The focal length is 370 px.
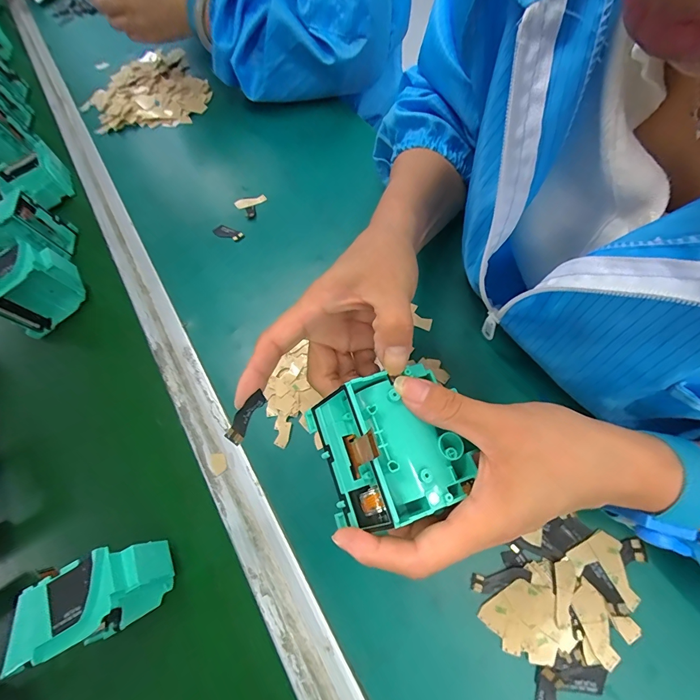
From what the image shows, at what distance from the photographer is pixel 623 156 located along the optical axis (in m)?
0.179

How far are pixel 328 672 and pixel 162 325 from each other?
0.319 meters

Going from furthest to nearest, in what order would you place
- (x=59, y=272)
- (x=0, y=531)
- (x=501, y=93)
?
1. (x=59, y=272)
2. (x=0, y=531)
3. (x=501, y=93)

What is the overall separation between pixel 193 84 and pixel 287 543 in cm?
61.9

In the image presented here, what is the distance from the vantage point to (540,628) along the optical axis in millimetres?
220

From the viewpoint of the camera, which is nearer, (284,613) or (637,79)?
(637,79)

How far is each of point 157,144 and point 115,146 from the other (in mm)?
58

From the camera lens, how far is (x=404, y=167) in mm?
297

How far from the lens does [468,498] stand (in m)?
0.175

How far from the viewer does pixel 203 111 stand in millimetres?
513

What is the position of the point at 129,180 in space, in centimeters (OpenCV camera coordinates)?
(-30.3, -23.2, 50.4)

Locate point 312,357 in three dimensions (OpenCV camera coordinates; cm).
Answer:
(-2.4, 0.5, 23.8)

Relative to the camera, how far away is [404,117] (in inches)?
12.30

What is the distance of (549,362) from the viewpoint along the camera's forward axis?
24.0 centimetres

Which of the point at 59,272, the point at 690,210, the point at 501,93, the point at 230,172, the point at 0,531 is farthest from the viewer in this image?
the point at 230,172

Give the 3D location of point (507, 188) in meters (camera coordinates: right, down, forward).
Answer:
(0.083, -0.085, 0.194)

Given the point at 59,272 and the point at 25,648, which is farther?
the point at 59,272

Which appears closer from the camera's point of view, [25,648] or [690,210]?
[690,210]

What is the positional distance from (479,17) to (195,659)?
1.516 feet

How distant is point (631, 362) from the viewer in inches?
7.33

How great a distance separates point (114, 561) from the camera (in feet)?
0.767

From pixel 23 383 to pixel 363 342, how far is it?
1.204 ft

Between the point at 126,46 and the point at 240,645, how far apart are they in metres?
0.757
